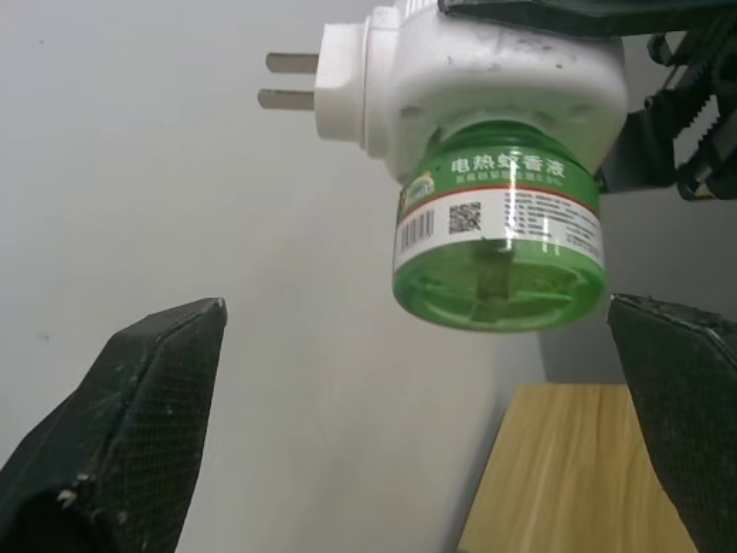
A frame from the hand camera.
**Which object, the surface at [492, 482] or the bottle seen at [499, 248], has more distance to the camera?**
the surface at [492, 482]

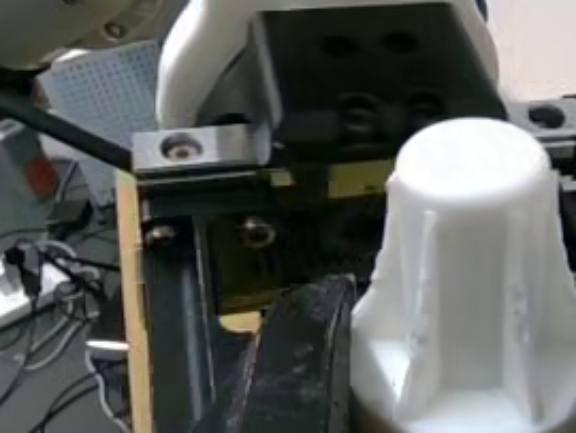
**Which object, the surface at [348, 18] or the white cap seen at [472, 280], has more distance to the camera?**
the surface at [348, 18]

